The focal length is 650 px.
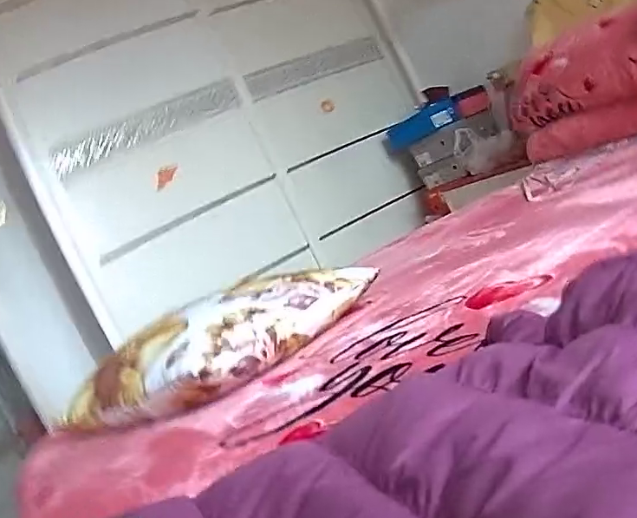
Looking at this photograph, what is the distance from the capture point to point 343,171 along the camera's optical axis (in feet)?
8.136

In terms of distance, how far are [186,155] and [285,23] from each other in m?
0.680

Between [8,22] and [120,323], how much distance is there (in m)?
1.153

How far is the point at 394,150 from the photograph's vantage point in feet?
8.462

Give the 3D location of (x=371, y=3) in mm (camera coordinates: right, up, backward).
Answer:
(203, 1085, -2581)

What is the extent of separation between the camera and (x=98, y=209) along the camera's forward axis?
208.7 centimetres

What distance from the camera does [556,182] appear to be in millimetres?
1292

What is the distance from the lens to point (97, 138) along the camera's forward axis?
2.104 m

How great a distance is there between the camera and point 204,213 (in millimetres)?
2235

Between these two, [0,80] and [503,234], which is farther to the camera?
[0,80]

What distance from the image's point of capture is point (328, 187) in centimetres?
244.4

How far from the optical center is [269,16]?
94.92 inches

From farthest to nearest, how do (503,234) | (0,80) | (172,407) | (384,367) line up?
(0,80) > (503,234) > (172,407) > (384,367)

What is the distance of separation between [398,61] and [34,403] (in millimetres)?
1993

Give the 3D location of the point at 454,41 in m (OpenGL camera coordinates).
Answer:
(0.501, 0.850, -2.355)

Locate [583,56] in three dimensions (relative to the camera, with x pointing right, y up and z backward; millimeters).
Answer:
(637, 523, -1457)

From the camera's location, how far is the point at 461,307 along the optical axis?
2.128ft

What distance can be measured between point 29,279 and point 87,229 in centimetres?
45.1

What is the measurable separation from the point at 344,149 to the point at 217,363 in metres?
1.887

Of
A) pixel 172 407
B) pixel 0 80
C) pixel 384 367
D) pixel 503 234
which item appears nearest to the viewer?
pixel 384 367

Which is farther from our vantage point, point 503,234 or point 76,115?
point 76,115

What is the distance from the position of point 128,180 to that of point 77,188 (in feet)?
0.584

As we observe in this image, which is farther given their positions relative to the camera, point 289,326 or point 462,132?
point 462,132
